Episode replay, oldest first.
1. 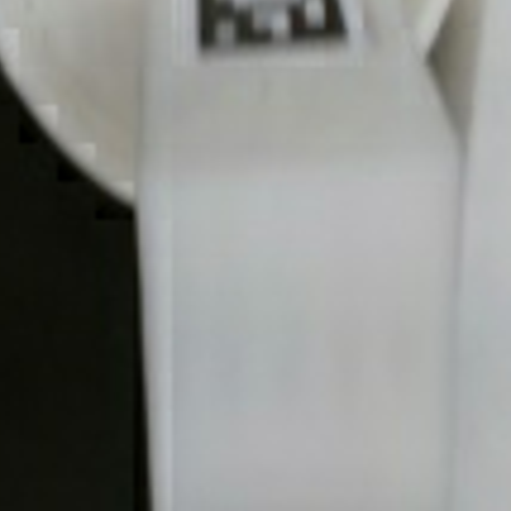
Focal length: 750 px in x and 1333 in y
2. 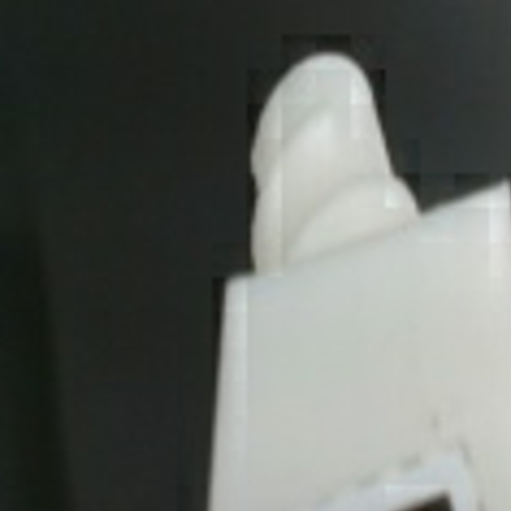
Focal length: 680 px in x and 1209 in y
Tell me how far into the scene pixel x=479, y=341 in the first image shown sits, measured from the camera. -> Approximately 15.3 cm.
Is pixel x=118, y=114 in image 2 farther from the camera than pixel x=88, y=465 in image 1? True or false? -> True.
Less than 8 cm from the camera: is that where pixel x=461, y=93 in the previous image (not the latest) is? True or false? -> False.
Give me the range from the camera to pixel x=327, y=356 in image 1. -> Approximately 8.0 cm.
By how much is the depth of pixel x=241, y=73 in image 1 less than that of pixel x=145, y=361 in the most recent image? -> 14.6 cm.
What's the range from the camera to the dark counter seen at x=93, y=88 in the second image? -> Approximately 24.7 cm.
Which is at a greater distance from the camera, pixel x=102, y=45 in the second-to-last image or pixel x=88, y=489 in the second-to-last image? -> Pixel x=88, y=489 in the second-to-last image.
